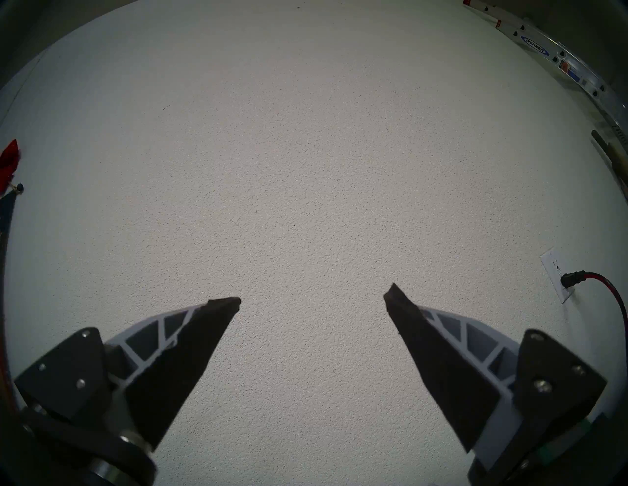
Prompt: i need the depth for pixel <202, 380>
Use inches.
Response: 11.9 inches.

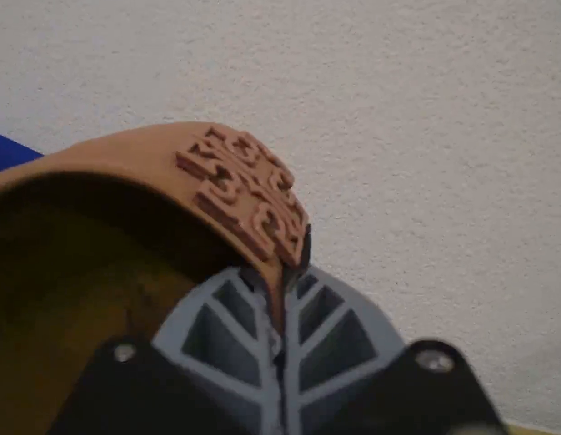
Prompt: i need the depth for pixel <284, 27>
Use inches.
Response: 10.4 inches.

